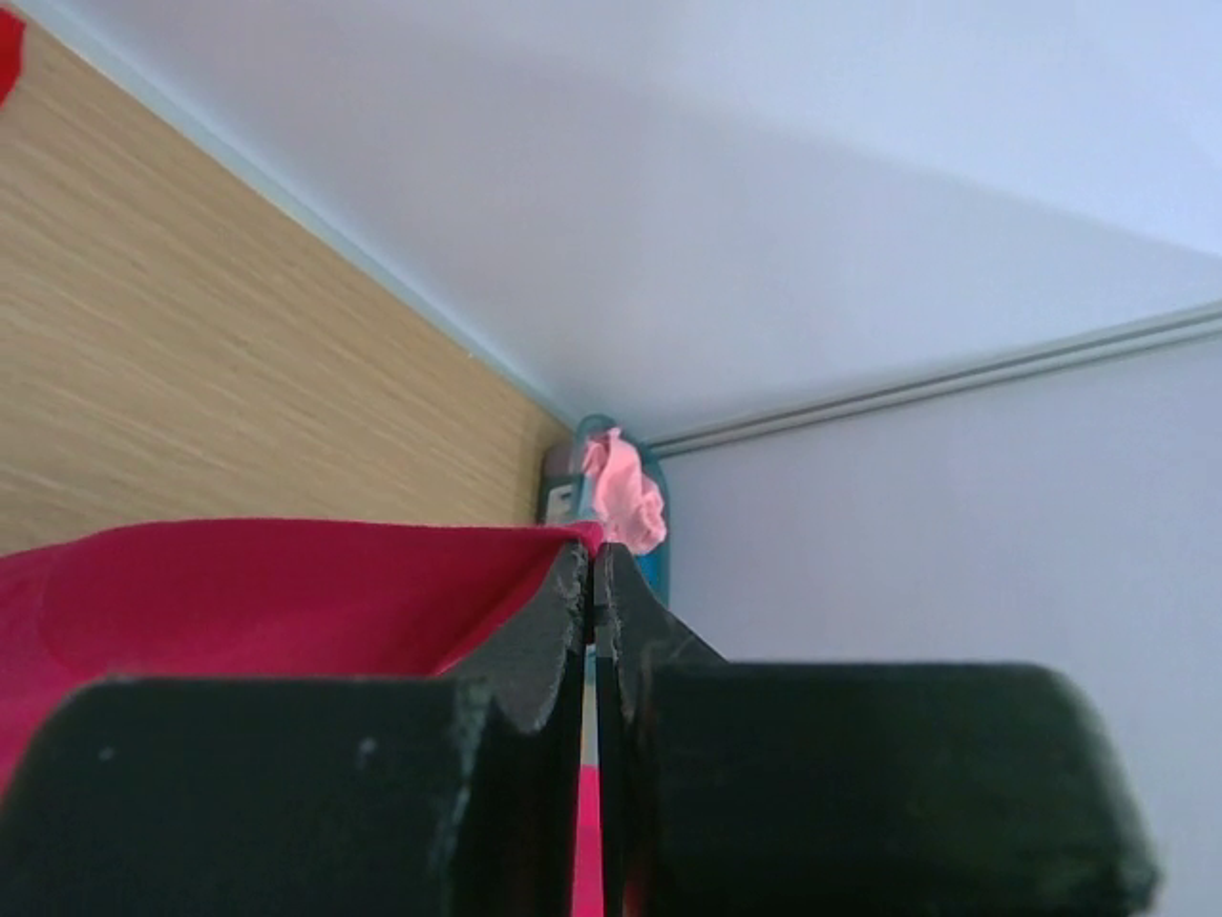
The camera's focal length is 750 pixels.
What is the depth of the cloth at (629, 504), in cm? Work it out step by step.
Physical size ~ 17.7 cm
Edge pixels: (597, 435), (650, 550)
Size in pixels = sqrt((650 - 597)**2 + (550 - 435)**2) = 127 px
Depth = focal length * physical size / size in pixels = 750 * 17.7 / 127 = 104.5 cm
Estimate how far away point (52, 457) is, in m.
0.541
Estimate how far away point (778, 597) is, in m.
1.033
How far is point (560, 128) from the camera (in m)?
0.698
